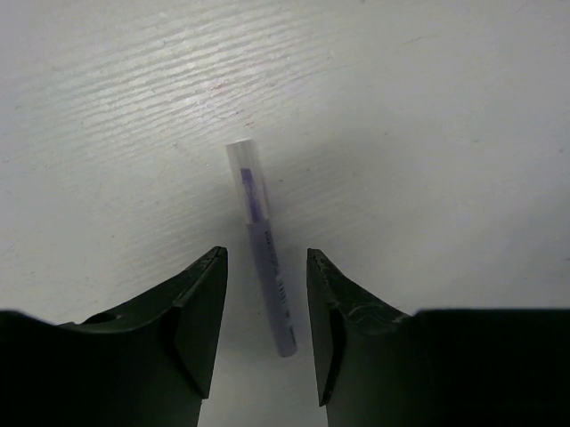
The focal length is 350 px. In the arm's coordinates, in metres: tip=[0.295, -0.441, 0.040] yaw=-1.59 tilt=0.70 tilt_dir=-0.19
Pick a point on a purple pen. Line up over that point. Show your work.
Purple pen: at (265, 268)
Where the gripper would land: (260, 241)
Error right in the picture ≈ 0.002 m
Error up in the picture ≈ -0.014 m
Picture right, in the arm's axes = (cos(yaw), sin(yaw)) = (cos(-1.59), sin(-1.59)) = (-0.019, -1.000)
Picture up, in the arm's axes = (-sin(yaw), cos(yaw)) = (1.000, -0.019)
Move = error right × picture right + error up × picture up = 0.002 × (-0.019, -1.000) + (-0.014) × (1.000, -0.019) = (-0.014, -0.002) m
Goal = tip + move = (0.295, -0.441) + (-0.014, -0.002) = (0.281, -0.443) m
Distance to move = √((-0.014)² + (-0.002)²) = 0.014 m
Lined up to begin with (within 0.02 m)? 0.014 < 0.02, so yes
